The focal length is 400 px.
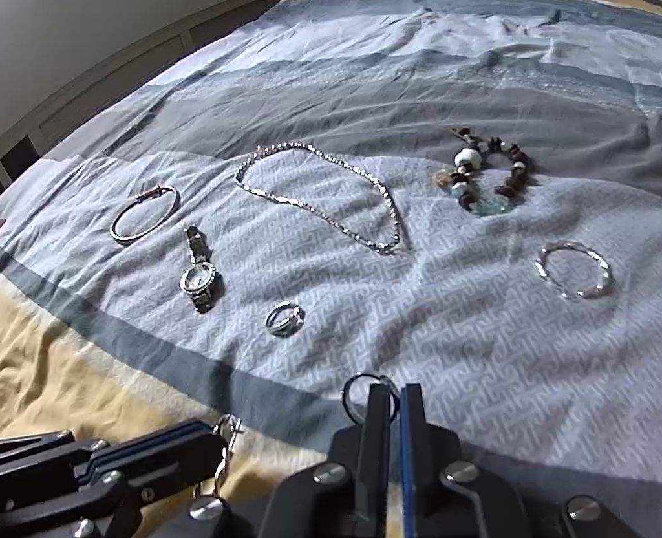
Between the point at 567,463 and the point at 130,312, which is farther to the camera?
the point at 130,312

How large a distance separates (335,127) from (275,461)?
271 millimetres

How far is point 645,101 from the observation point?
11.10 inches

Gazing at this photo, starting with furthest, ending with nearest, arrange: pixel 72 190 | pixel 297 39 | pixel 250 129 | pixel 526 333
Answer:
pixel 297 39 → pixel 72 190 → pixel 250 129 → pixel 526 333

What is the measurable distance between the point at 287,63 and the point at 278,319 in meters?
0.477

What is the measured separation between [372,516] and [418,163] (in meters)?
0.233

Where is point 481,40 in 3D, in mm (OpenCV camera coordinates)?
(194, -323, 457)

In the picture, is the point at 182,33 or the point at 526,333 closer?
the point at 526,333

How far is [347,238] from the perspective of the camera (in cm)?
22.2

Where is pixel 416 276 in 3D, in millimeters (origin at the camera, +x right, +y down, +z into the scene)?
(42, 4, 190)

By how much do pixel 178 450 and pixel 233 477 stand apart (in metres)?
0.030

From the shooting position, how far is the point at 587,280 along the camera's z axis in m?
0.163

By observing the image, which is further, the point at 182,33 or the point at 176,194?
the point at 182,33

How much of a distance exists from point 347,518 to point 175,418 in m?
0.130

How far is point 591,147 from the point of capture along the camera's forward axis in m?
0.234

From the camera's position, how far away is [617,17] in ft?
1.842

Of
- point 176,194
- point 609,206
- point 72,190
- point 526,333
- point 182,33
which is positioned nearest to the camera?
point 526,333

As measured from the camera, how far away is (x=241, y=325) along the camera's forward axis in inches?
7.90

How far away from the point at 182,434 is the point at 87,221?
30.1 centimetres

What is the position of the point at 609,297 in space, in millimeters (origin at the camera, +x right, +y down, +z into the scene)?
(130, 12, 153)

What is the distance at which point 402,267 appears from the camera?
197 mm

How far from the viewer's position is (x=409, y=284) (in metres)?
0.188

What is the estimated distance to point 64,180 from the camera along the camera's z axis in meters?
0.447
